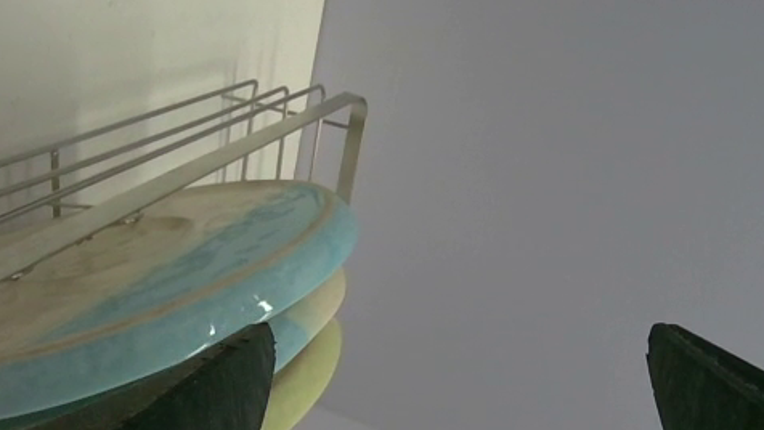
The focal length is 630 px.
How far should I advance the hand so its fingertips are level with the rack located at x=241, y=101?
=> The rack located at x=241, y=101 is 13.8 inches ahead.
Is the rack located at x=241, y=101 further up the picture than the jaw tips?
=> Yes.
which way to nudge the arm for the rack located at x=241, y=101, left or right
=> Looks like left.
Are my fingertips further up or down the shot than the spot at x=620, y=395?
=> The fingertips are further up in the shot.
